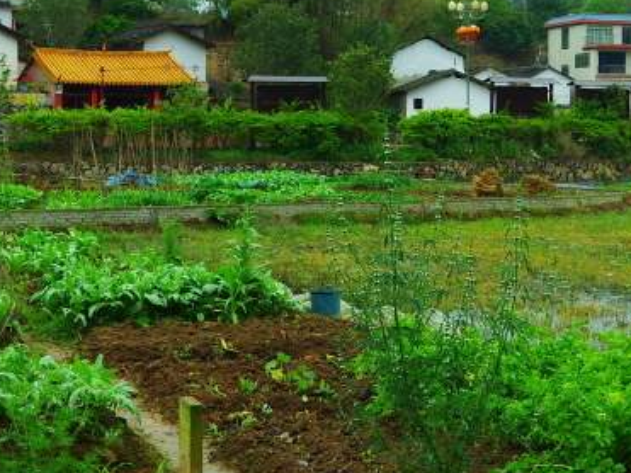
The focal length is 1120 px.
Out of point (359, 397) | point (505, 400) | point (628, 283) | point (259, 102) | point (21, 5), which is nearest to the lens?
point (505, 400)

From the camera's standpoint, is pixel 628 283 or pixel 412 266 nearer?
pixel 412 266

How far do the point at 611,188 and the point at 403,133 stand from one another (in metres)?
6.40

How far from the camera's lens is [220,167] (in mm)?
28434

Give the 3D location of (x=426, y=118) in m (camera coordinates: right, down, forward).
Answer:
(3.19, -3.43, 32.13)

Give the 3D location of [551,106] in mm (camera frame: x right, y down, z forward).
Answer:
(7748, -4290, 36542)

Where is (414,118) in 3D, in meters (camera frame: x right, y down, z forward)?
(2.89, -3.48, 32.62)

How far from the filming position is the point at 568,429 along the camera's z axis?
17.1ft

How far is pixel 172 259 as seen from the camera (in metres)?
9.64

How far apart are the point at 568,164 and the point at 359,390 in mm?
26933

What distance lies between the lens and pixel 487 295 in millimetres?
10015

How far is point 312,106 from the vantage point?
3419 cm

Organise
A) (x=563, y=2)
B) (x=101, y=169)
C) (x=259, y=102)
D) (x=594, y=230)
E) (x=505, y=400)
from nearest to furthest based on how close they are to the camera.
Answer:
(x=505, y=400) → (x=594, y=230) → (x=101, y=169) → (x=259, y=102) → (x=563, y=2)

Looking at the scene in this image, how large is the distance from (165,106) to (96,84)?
7.43m

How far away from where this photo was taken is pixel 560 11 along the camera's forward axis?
2670 inches

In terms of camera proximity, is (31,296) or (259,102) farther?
(259,102)

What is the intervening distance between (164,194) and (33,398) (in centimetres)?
1758

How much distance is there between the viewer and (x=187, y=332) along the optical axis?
799cm

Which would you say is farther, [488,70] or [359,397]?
[488,70]

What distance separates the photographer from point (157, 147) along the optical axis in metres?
29.0

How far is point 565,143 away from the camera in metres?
33.1

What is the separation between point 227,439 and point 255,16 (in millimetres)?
36874

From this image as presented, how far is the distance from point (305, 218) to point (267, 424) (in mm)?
12428
